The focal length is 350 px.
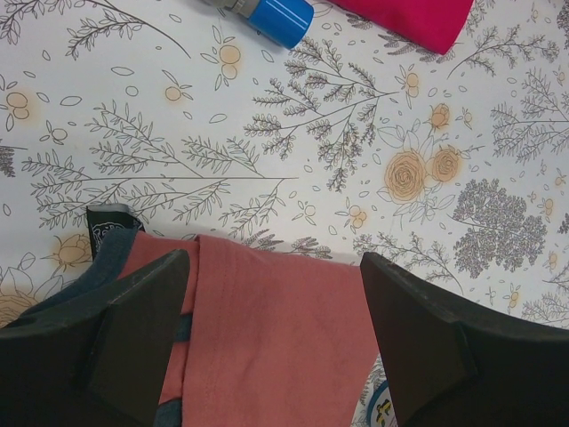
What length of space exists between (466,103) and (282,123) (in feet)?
0.53

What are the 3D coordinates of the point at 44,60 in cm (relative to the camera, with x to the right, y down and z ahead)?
(-12.1, -8.1, 18.0)

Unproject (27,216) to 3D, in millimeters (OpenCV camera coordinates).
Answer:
(-136, 0, 188)

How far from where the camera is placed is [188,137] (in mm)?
211

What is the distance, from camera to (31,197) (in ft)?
0.61

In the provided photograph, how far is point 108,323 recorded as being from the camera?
0.08 meters

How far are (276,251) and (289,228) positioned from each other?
0.02 meters

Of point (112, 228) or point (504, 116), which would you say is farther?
point (504, 116)

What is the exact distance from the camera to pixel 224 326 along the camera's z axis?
0.21m

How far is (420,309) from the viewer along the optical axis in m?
0.09

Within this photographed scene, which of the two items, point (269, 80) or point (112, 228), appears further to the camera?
point (269, 80)

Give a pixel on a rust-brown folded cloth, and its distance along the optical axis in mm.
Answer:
(276,329), 226 mm

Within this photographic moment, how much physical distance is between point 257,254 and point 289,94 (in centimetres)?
10.6

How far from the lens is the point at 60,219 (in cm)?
19.4

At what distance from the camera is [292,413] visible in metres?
0.24

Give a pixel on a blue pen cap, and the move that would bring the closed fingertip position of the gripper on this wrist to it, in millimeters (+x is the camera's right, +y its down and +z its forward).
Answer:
(279, 18), offset (3, -130, 47)

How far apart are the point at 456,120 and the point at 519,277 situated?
176 mm

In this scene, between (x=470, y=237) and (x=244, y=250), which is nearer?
(x=244, y=250)

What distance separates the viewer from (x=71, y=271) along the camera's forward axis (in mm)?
200
